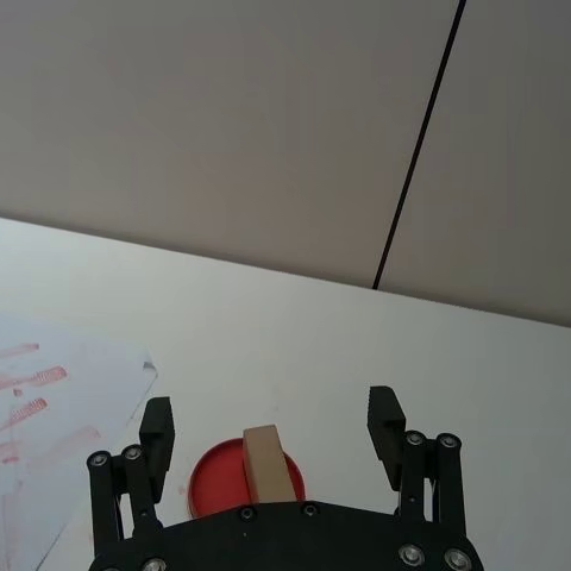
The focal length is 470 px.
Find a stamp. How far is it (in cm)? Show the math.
Location: (262, 465)
Edges: (246, 470), (285, 461)
Apparent span = sqrt((285 - 246)**2 + (470 - 461)**2) = 40 px
Physical span ~ 2.2 cm
Depth = focal length * physical span / apparent span = 470 * 2.2 / 40 = 25.9 cm
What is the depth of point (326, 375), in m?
0.350
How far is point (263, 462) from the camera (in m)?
0.250
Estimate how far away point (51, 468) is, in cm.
26.3
